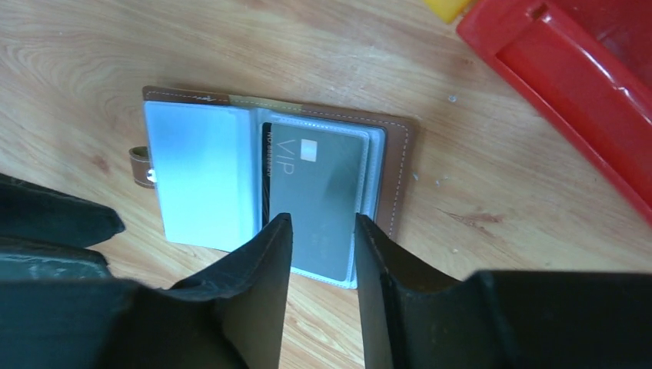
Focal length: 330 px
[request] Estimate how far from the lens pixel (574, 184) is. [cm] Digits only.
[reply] 13.8
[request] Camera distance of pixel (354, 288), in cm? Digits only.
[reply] 20.3
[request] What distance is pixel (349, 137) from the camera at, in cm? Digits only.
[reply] 15.7
